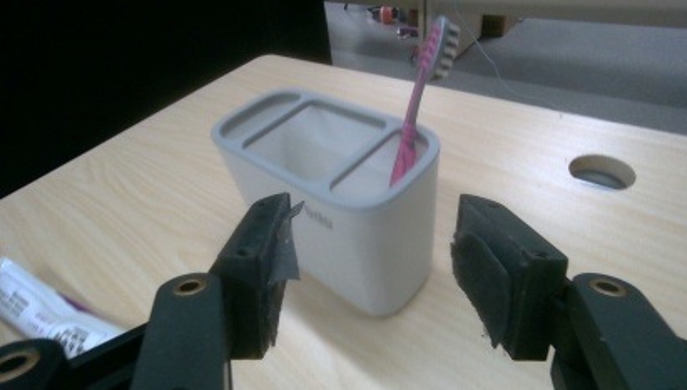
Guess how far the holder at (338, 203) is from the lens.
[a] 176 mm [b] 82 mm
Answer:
[a]
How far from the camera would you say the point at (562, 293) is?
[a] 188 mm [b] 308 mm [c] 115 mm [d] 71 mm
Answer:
[d]
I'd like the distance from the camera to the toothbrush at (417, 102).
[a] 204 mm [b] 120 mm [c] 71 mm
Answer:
[a]
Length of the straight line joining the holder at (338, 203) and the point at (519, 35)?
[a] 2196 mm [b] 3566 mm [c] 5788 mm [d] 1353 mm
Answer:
[a]
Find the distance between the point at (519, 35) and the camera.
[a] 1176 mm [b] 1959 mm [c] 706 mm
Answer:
[b]
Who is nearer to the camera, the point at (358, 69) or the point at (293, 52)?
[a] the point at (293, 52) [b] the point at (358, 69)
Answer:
[a]
